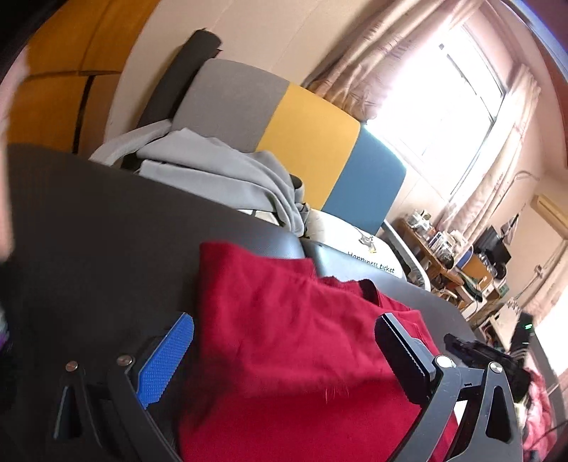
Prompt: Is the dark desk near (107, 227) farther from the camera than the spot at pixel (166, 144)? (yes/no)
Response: No

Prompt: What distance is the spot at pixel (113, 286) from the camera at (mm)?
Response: 176 millimeters

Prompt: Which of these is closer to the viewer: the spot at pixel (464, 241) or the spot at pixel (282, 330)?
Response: The spot at pixel (282, 330)

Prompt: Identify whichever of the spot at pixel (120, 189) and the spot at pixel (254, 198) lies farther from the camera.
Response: The spot at pixel (254, 198)

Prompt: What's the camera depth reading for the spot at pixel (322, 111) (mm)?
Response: 804 millimeters

